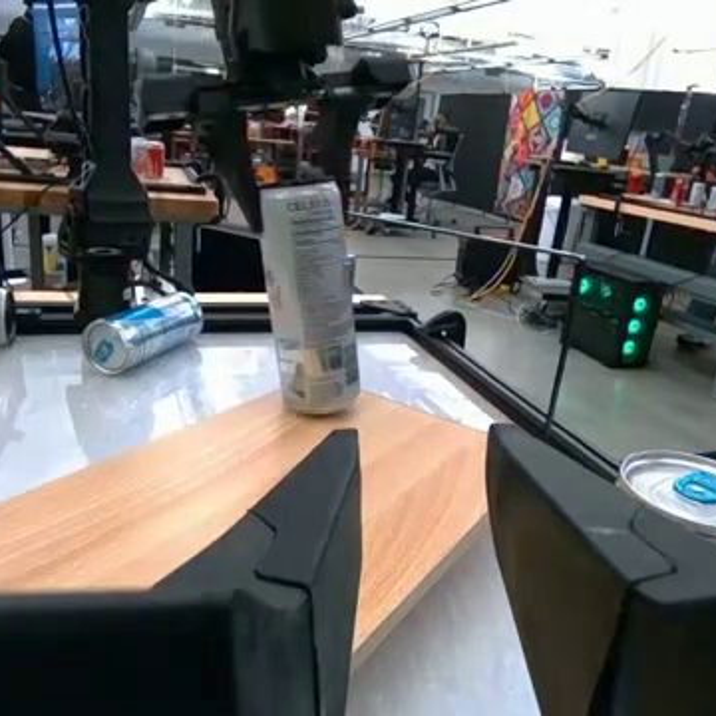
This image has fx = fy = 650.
### how much further forward from the fingertips to the slim can located at <307, 295>
Answer in cm.
32.4 centimetres.

### Need the left-right offset of the slim can located at <307, 295> wrt the fingertips. Answer in cm.
Left 4.4 centimetres.

